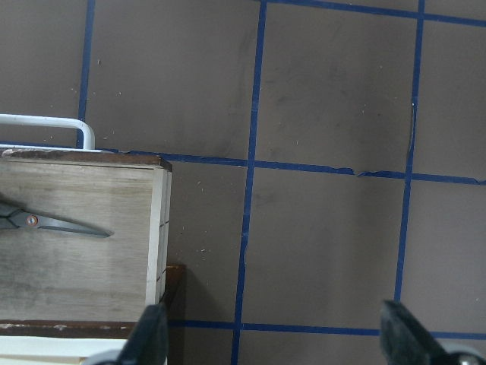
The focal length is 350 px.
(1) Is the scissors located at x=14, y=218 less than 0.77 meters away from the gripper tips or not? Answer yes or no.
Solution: yes
